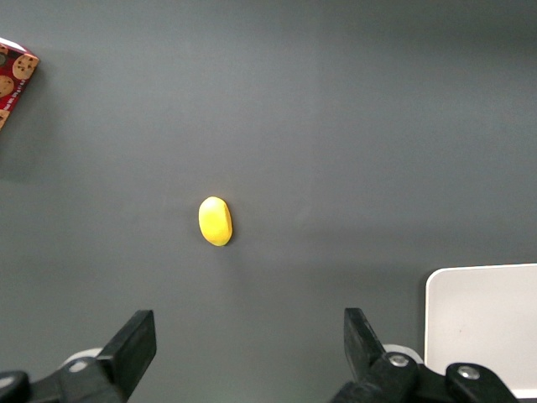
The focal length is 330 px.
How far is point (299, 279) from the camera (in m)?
0.589
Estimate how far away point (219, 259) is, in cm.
58.6
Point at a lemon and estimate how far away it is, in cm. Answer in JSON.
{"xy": [216, 221], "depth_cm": 52.9}
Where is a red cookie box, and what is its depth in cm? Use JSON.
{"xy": [14, 75], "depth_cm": 51.2}
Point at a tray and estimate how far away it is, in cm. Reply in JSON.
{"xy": [482, 323], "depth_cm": 59.5}
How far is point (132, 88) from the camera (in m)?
0.538
